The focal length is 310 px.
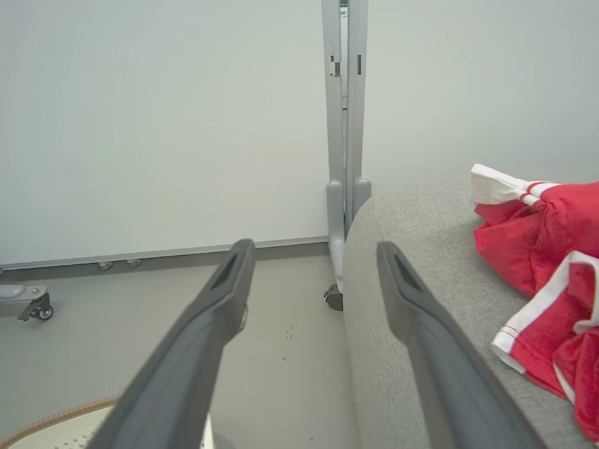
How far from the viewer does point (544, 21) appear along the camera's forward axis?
0.60 m

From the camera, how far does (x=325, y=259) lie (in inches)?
35.53

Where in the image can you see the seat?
(407,246)

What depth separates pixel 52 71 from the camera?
0.63 meters

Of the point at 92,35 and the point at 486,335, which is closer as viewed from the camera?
the point at 486,335

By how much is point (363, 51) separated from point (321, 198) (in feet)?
1.08

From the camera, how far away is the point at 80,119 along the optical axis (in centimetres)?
67.8

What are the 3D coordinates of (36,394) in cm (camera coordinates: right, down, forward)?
(-55.4, 35.5, 59.5)

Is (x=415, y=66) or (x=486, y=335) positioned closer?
(x=486, y=335)

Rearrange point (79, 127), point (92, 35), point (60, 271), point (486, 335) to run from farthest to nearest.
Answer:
point (60, 271)
point (79, 127)
point (92, 35)
point (486, 335)

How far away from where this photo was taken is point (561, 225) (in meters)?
0.21

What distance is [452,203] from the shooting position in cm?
38.6

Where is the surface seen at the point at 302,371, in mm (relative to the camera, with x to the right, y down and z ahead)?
(7, 300, 600)

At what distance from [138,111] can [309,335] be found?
61.7 cm

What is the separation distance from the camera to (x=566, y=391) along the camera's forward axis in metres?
0.17

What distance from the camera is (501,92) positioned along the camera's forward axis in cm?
66.7

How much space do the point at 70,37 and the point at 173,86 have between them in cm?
20.6

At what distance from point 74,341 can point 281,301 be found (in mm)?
512
